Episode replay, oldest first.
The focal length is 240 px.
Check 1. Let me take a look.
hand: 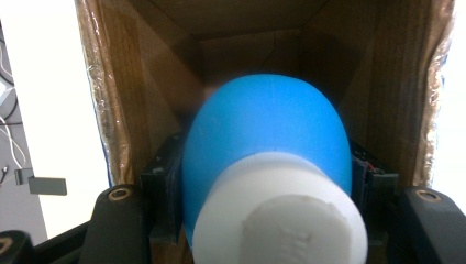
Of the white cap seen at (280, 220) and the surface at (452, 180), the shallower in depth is the white cap seen at (280, 220).
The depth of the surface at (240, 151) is 7 centimeters.
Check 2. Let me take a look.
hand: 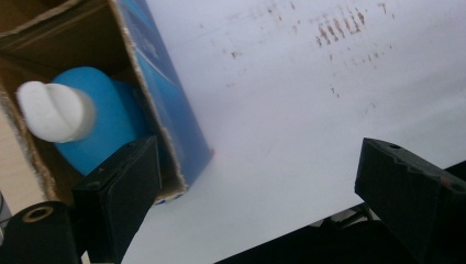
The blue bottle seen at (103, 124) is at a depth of 15 centimeters.
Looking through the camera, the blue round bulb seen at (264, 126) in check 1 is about 7 centimeters away.
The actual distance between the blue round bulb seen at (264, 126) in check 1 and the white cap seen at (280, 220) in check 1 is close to 3 centimeters.
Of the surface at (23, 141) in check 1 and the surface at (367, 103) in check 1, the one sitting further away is the surface at (23, 141) in check 1.
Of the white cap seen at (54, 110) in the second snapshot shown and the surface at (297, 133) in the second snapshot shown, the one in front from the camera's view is the white cap seen at (54, 110) in the second snapshot shown.
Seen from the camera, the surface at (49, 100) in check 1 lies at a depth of 26 centimeters.
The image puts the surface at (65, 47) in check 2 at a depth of 20 centimeters.
